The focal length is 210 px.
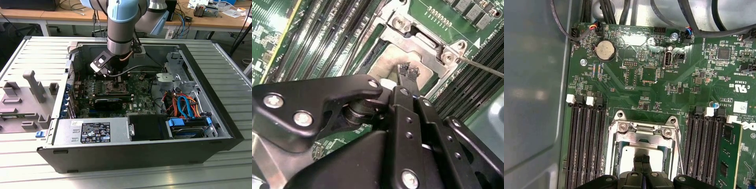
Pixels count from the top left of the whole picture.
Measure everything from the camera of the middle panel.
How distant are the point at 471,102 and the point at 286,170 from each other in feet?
0.53

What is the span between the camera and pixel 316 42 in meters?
0.15

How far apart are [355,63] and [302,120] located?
9.1cm

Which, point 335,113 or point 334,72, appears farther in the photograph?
point 334,72

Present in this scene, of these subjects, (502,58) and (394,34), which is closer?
(394,34)

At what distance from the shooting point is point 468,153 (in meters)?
0.11

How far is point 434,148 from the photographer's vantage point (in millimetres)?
94

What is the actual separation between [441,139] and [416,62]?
7.3 centimetres

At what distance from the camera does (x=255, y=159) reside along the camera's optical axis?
7.3cm

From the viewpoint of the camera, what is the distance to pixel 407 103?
11.5 cm

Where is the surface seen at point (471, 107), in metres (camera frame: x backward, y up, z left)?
(-0.184, -0.012, -0.084)

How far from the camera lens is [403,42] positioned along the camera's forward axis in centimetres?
14.0

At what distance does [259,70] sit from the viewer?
0.518 ft

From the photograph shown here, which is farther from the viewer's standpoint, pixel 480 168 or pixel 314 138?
pixel 480 168

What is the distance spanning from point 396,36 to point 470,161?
8.8cm

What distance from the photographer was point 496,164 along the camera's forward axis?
9.9 centimetres

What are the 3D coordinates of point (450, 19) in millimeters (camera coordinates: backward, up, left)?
(-143, 53, -51)
